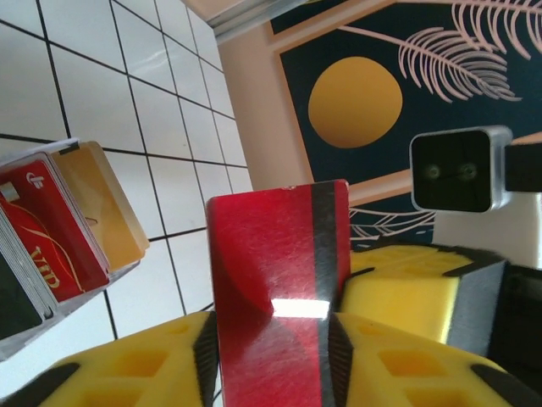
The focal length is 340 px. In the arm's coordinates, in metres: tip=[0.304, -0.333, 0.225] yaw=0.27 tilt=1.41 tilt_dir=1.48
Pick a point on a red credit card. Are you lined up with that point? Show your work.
Red credit card: pixel (279, 242)
Where the gripper would land if lowered straight down: (259, 330)
Error right in the picture ≈ -0.010 m, after correcting for the viewing angle (in raw pixels, the point is right of the landing spot)
Error up in the picture ≈ 0.020 m
Picture right, in the arm's axes = (cos(yaw), sin(yaw)) = (cos(0.27), sin(0.27)) = (0.964, 0.267)
Picture up, in the arm's axes = (-sin(yaw), cos(yaw)) = (-0.267, 0.964)
Move = error right × picture right + error up × picture up = -0.010 × (0.964, 0.267) + 0.020 × (-0.267, 0.964) = (-0.015, 0.017) m
Goal = tip + move = (0.304, -0.333) + (-0.015, 0.017) = (0.289, -0.316) m
Length of the move = √((-0.015)² + 0.017²) = 0.023 m
Lined up (within 0.02 m)? 0.023 ≥ 0.02, so no
